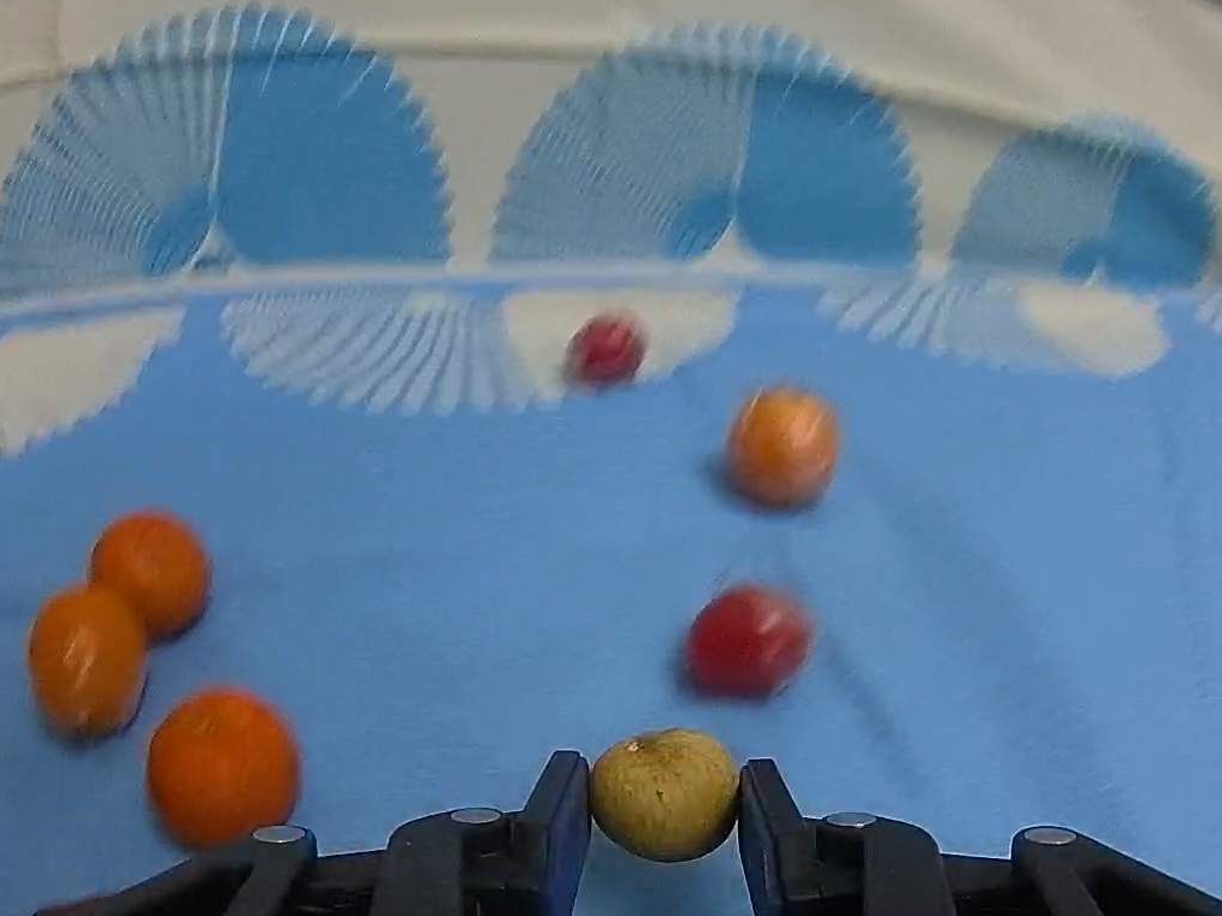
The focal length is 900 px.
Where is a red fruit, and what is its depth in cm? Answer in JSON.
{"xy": [749, 637], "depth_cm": 22.0}
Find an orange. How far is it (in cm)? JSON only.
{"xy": [222, 768], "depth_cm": 16.7}
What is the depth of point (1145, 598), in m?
0.265
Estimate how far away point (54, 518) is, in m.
0.278
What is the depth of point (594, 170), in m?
0.479
